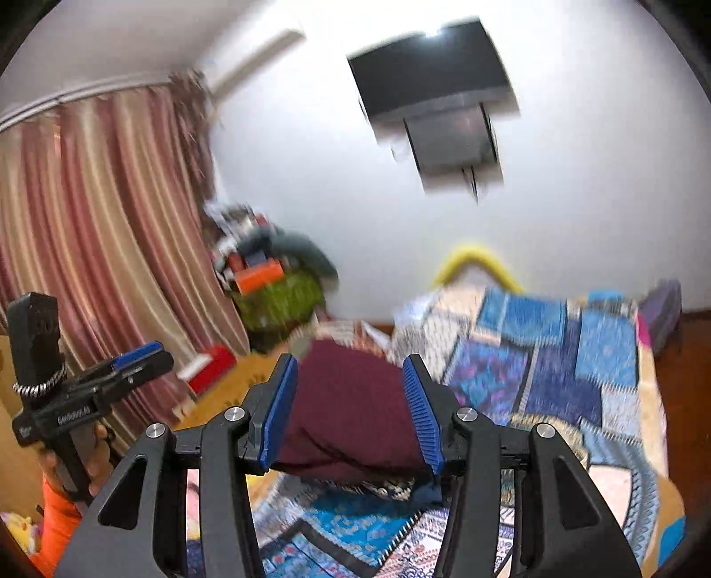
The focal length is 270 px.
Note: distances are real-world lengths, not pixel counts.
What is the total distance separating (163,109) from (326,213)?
153.9cm

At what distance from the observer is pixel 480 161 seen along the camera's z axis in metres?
1.044

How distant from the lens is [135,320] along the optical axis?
123.7 cm

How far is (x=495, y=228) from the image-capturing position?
1231 millimetres

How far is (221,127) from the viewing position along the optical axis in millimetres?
1583

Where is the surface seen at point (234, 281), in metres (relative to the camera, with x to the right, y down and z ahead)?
(-0.659, -0.087, 1.522)

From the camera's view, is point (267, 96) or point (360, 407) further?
point (267, 96)

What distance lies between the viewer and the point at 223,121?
60.90 inches

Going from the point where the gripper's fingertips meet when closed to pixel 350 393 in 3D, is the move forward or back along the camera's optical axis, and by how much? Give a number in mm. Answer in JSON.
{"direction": "forward", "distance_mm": 143}

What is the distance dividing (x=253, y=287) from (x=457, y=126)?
137.0 cm

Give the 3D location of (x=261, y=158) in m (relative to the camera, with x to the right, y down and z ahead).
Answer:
(-0.554, -0.914, 1.582)

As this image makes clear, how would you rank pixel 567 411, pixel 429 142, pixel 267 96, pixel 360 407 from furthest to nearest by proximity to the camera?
pixel 267 96 > pixel 429 142 > pixel 567 411 > pixel 360 407

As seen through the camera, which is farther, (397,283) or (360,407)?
(397,283)

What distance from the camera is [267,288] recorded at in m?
1.506

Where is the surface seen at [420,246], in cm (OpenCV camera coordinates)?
(41.6, -28.0, 146.6)

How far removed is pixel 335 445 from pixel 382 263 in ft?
4.776

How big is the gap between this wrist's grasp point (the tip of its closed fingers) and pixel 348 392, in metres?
0.159

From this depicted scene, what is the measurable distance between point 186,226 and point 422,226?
1479mm

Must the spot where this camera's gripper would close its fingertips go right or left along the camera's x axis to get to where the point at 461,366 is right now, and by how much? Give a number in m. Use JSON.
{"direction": "right", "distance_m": 0.236}

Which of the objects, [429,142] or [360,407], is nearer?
[360,407]

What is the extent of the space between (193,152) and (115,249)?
38.43 inches

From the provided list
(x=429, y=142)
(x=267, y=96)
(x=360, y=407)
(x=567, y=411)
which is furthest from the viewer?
(x=267, y=96)

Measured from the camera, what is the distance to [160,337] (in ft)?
4.430

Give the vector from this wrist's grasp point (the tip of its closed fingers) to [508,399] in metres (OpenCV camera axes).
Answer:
(0.286, 0.144, 0.265)

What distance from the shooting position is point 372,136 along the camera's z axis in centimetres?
125.8

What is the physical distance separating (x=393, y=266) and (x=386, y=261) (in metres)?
0.047

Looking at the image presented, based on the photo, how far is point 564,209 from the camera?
99.9 cm
